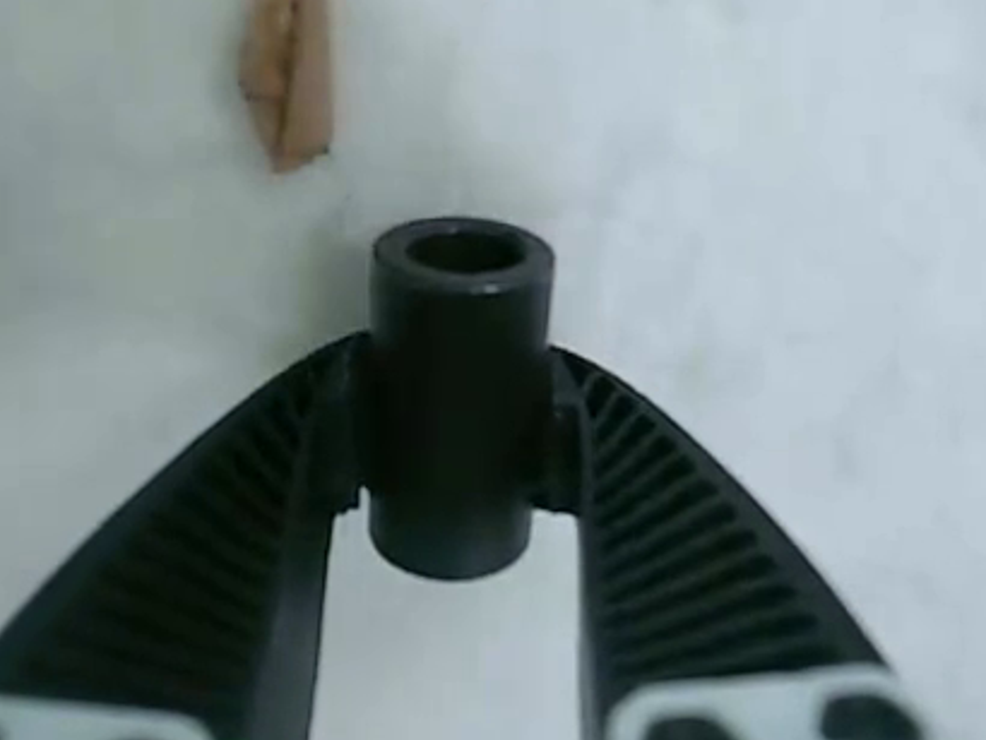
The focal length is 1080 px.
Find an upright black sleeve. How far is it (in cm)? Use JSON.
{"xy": [460, 380], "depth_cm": 10.9}
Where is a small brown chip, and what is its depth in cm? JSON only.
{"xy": [289, 56], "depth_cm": 10.7}
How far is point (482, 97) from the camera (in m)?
0.116
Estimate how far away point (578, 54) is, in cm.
11.5
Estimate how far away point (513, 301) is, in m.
0.107
